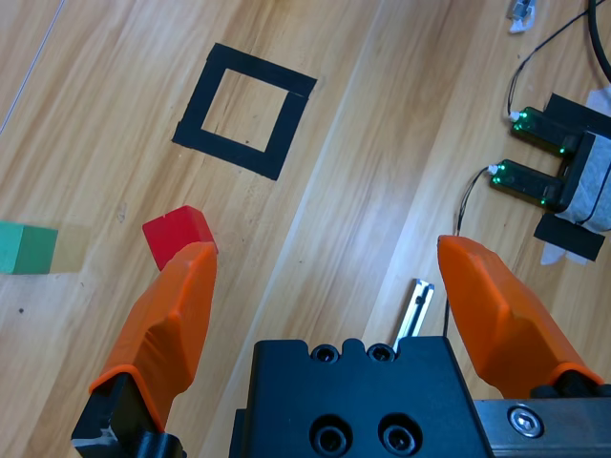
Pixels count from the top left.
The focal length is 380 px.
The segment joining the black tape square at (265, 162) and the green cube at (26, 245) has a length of 206 mm.
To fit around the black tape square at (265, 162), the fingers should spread 100 mm.
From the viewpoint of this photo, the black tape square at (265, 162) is 336 mm away.
